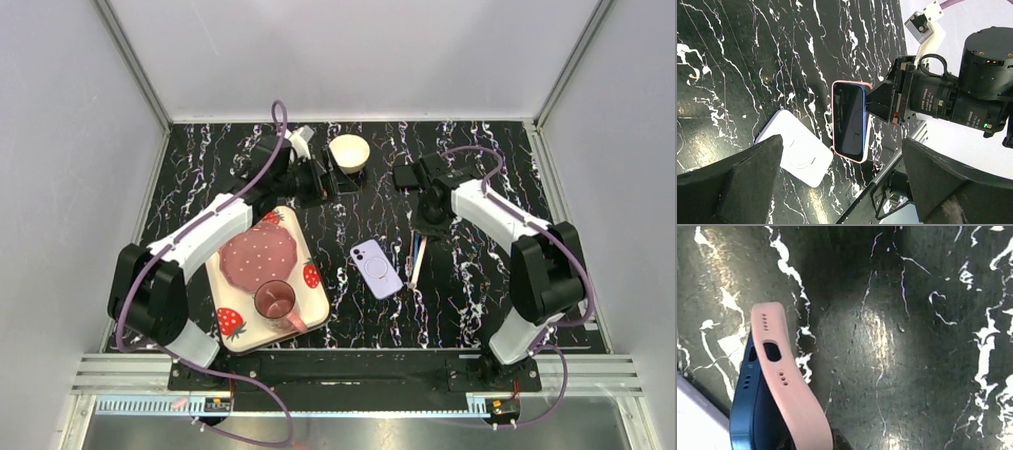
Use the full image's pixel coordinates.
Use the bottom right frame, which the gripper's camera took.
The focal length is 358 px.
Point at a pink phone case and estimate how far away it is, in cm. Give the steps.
Position in the image: (792, 387)
Edge pixels: (769, 389), (802, 376)
Size in pixels = sqrt((802 - 769)**2 + (389 - 376)**2) = 35 px
Real size ~ 1.2 cm
Depth = focal length * real size / size in pixels = 358 * 1.2 / 35 = 12.3 cm
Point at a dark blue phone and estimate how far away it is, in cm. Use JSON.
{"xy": [752, 432], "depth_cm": 11.3}
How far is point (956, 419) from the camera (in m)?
0.229
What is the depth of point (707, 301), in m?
0.197
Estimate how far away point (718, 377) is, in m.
0.224
